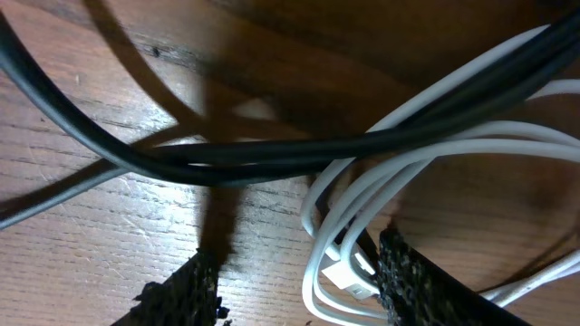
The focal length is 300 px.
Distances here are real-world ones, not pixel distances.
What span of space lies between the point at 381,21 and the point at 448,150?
3.5 centimetres

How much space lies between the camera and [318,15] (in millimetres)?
61

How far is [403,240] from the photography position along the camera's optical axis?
94 mm

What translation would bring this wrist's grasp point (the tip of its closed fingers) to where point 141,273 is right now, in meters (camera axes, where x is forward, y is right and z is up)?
(0.004, -0.049, -0.003)

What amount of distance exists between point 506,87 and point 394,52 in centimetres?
2.6

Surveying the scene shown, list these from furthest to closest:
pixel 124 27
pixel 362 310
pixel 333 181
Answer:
pixel 362 310
pixel 333 181
pixel 124 27

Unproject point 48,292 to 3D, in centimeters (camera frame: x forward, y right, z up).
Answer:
(10.3, -8.4, -4.6)

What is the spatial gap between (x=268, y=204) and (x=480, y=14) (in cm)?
6.8

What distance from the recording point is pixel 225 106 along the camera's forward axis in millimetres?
70

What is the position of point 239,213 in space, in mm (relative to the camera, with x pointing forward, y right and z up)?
(87, -14, -15)

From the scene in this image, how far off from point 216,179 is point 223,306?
63 millimetres

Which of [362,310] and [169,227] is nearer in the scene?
[169,227]

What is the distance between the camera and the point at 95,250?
0.305 ft

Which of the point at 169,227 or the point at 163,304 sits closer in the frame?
the point at 163,304

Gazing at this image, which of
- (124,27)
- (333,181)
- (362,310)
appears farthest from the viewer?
(362,310)

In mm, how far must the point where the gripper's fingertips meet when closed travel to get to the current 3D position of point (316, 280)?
12

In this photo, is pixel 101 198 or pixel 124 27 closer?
pixel 124 27

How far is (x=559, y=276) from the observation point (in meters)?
0.104

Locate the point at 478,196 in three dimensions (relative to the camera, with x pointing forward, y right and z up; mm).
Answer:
(86, 56, -10)

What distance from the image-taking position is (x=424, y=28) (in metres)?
0.063

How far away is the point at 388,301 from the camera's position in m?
0.088

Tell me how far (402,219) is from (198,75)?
0.233 ft

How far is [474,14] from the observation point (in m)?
0.062

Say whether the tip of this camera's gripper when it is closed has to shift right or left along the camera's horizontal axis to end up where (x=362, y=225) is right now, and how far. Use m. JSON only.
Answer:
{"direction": "right", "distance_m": 0.022}

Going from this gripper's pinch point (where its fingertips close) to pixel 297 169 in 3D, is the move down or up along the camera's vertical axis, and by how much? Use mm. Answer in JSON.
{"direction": "up", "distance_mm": 33}

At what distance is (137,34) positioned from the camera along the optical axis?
0.062 m
